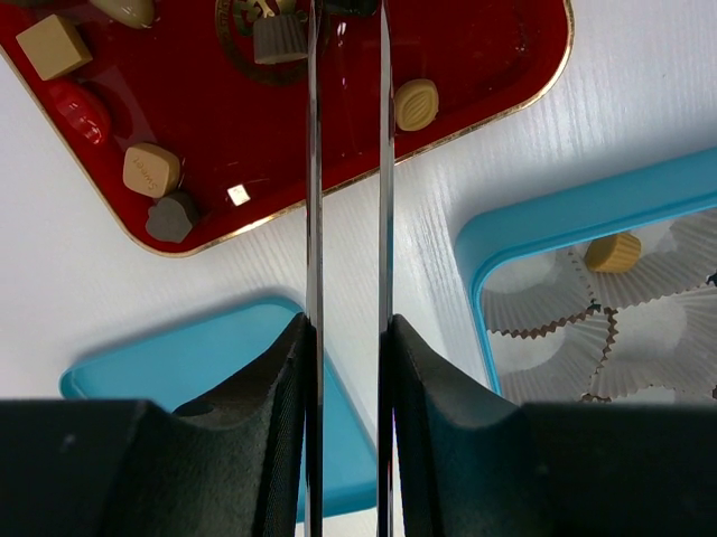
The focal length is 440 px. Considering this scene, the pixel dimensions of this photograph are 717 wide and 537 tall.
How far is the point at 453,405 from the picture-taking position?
7.7 cm

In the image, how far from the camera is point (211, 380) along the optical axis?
30.0 cm

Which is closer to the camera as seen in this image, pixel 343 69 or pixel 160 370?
pixel 343 69

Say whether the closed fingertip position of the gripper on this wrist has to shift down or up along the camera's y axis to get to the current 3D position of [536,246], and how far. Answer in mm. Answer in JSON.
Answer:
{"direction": "up", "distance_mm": 29}

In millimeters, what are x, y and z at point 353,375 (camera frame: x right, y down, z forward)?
(-4, 69, 290)

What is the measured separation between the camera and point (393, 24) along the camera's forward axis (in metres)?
0.202

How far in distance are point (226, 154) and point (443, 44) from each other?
4.81 inches

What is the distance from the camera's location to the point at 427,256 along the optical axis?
252 mm

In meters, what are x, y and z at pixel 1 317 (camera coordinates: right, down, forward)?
(-0.239, 0.031, 0.291)

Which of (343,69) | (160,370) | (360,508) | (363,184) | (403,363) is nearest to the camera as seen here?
(403,363)

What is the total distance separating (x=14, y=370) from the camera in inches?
12.20

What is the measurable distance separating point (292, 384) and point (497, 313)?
0.175 metres

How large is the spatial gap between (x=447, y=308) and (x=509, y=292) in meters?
0.037

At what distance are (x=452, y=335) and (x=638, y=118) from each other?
0.151 m

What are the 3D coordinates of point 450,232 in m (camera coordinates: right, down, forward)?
(0.051, -0.022, 0.245)

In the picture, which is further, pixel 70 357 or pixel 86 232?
pixel 70 357

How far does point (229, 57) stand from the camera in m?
0.214

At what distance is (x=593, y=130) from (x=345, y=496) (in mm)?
300

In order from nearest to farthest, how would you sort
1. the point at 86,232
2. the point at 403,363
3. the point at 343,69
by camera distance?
the point at 403,363 < the point at 343,69 < the point at 86,232

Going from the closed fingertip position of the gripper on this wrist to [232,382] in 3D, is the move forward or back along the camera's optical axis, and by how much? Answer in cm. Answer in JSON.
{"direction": "back", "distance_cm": 5.9}

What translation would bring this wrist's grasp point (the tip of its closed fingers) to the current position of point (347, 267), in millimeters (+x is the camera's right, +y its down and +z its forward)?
(-3, -20, 109)

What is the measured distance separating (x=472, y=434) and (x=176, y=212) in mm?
224

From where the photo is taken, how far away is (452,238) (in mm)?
246

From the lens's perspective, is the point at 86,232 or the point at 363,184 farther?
the point at 86,232

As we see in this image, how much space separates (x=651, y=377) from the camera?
24.4 centimetres

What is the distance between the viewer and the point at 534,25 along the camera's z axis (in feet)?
0.641

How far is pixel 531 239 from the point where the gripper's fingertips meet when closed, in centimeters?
9.4
